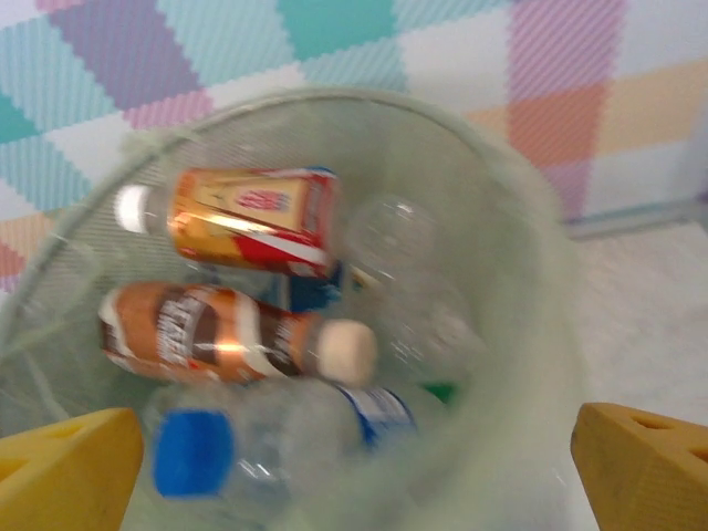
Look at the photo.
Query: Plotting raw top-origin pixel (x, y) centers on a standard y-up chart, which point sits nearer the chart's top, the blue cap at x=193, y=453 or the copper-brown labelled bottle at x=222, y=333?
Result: the blue cap
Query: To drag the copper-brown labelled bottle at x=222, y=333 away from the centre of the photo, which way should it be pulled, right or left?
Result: left
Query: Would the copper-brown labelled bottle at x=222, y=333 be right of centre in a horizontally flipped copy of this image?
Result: yes
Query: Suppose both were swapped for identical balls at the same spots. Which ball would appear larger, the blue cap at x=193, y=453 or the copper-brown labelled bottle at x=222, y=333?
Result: the blue cap
